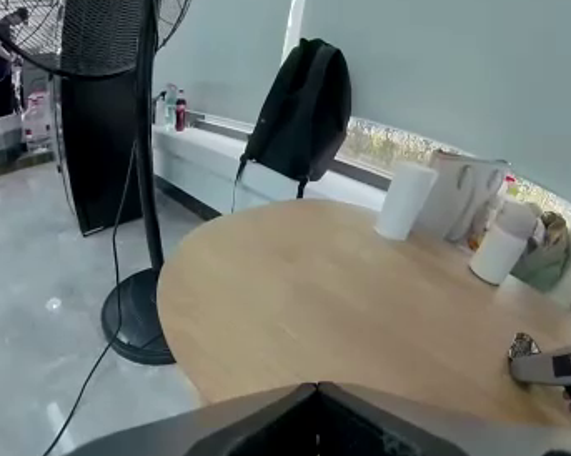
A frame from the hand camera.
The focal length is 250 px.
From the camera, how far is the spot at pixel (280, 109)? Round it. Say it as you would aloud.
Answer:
thirty-four inches
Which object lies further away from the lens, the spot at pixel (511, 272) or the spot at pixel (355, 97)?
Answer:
the spot at pixel (355, 97)
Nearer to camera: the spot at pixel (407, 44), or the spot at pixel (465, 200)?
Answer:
the spot at pixel (465, 200)
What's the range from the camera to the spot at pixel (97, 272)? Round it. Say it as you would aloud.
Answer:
thirty-three inches
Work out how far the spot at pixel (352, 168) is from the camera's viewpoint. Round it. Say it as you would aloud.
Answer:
thirty-nine inches
